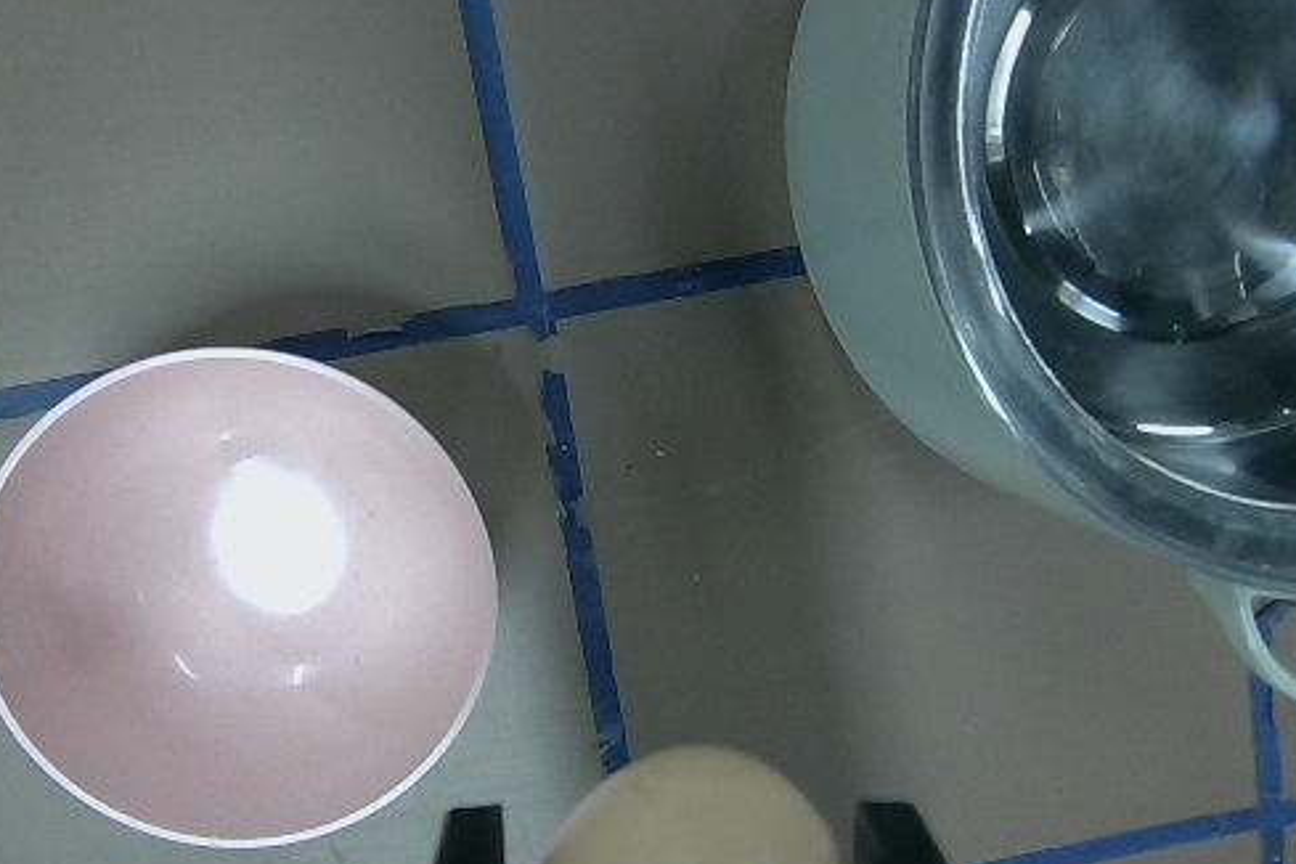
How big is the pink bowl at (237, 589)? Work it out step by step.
Actual size ≈ 14.9 cm
Edges: (47, 413), (415, 780)
Size in the image = √((415 − 47)² + (780 − 413)²) = 520 px
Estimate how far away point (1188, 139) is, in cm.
36.7
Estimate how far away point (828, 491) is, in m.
0.43
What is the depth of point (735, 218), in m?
0.41
